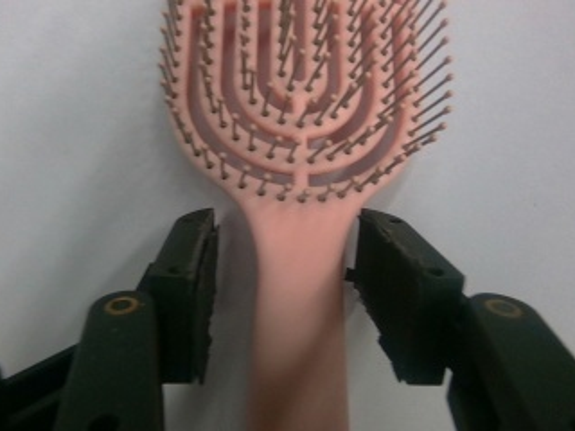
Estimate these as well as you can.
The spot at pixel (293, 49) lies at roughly four inches from the camera.
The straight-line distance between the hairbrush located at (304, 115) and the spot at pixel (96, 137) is three inches.
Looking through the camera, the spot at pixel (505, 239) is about five inches away.
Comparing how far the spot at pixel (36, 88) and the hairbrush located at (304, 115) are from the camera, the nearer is the hairbrush located at (304, 115).
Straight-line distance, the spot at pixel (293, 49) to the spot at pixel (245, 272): two inches.
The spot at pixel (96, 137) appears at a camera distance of five inches.
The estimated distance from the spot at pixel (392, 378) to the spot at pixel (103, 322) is four inches.
